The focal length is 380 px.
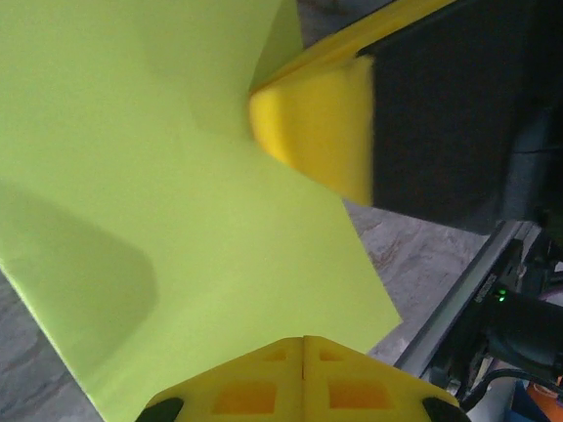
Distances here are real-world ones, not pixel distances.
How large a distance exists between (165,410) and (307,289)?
8.9 centimetres

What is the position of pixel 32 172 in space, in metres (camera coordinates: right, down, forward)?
(-0.047, -0.007, 0.074)

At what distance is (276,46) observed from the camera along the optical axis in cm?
11.1

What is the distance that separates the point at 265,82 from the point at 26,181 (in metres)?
0.063

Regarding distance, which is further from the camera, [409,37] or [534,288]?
[534,288]

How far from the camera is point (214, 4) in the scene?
0.309 ft

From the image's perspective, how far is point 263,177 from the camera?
118 millimetres

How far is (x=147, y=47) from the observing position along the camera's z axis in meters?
0.085

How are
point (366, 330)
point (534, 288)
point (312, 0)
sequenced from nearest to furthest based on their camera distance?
point (312, 0) < point (366, 330) < point (534, 288)

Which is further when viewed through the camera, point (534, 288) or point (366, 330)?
point (534, 288)

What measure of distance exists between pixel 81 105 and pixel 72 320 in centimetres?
4.6

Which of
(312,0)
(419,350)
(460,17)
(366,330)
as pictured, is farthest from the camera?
(419,350)

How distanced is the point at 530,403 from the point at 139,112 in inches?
29.29

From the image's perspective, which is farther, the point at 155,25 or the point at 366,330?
the point at 366,330

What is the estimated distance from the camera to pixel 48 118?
74mm

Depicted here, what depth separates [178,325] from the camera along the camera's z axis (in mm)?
106

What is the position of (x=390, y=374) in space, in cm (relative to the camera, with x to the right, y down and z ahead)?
(2.0, 3.0, 7.0)

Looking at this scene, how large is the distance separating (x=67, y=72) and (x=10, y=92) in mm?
11

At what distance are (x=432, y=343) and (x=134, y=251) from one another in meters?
0.249

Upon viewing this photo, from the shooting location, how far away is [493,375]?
11.59 inches

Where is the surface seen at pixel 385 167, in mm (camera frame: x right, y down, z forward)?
(24, -10, 88)

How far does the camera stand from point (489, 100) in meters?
0.077

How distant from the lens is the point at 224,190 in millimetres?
108
